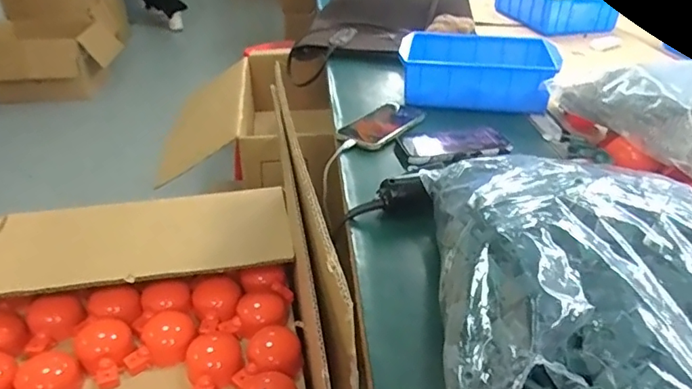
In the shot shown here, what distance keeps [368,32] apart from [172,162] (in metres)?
0.48

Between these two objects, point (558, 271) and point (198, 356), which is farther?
point (198, 356)

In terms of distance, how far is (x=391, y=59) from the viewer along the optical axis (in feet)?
3.54

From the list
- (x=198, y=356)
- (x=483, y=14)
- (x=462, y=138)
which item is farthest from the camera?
(x=483, y=14)

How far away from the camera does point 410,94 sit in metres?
0.86

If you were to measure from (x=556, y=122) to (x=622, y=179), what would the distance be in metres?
0.43

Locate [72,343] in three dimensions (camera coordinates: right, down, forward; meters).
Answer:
(-0.322, 0.175, 0.616)

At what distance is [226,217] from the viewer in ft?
2.49

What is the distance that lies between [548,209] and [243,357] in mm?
361

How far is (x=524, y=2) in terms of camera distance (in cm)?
130.7

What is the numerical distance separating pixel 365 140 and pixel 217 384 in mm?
378

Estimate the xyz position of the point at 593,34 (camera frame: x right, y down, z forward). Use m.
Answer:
(0.574, -0.371, 1.217)

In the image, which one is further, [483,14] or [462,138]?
[483,14]

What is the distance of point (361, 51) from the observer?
3.498 ft

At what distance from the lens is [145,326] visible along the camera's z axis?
61.5 cm

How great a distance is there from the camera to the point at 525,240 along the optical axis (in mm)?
382

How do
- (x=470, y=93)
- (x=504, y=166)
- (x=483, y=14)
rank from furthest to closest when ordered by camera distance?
(x=483, y=14) → (x=470, y=93) → (x=504, y=166)

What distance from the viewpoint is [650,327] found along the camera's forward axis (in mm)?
350

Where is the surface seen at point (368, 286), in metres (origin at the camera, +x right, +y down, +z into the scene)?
(0.021, 0.088, 0.502)

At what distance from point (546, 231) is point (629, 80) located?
14.98 inches

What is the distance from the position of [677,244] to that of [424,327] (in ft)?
0.67

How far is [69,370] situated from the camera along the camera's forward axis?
0.56 meters

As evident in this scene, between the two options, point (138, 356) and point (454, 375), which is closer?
point (454, 375)
